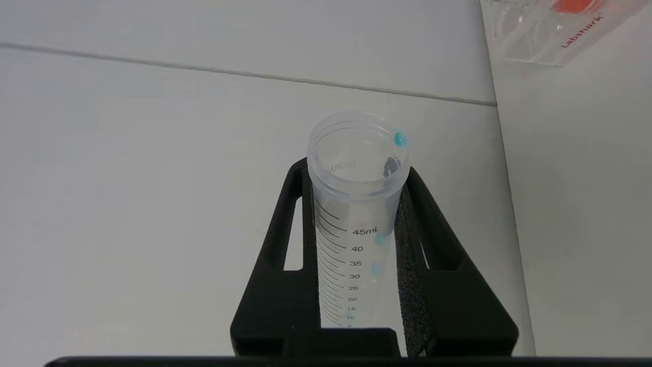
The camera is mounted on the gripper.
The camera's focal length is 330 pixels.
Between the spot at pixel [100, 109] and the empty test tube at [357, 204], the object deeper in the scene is the spot at pixel [100, 109].
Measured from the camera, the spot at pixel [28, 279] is 29.4cm away.
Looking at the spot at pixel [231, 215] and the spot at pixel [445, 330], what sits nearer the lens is the spot at pixel [445, 330].
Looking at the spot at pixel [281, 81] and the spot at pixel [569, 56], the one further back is the spot at pixel [281, 81].
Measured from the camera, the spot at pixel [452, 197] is 38.6cm away.
